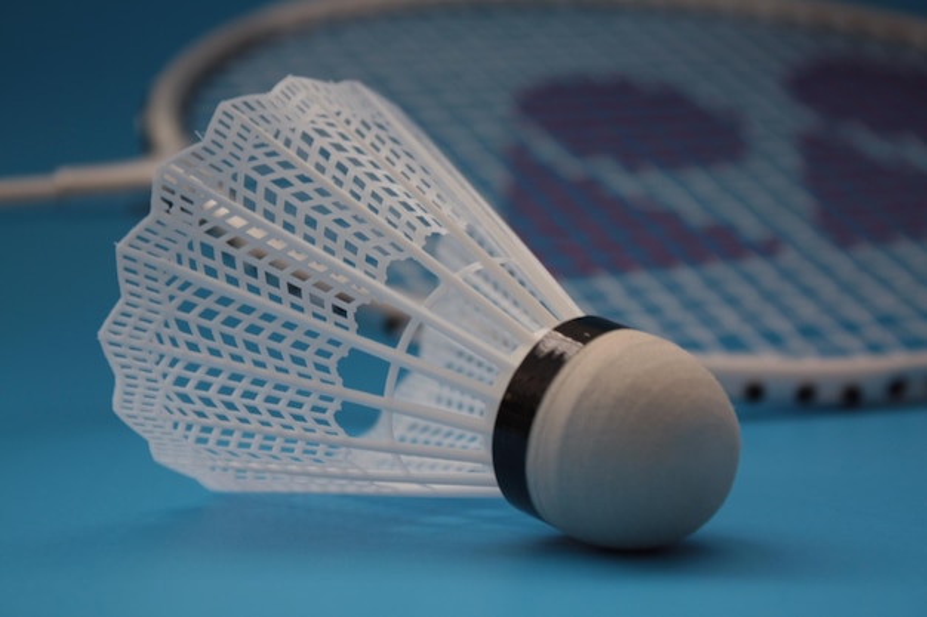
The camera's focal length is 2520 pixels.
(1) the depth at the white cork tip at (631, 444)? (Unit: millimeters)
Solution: 286 mm
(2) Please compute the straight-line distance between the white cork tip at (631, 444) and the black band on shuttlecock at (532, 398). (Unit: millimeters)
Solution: 13 mm
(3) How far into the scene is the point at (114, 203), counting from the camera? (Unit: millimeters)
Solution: 385 mm
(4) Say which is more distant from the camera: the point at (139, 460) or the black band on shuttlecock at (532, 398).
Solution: The point at (139, 460)
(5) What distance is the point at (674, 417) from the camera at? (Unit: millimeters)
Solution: 287 mm
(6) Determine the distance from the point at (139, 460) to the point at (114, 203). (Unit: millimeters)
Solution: 49 mm
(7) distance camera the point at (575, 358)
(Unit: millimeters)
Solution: 291 mm
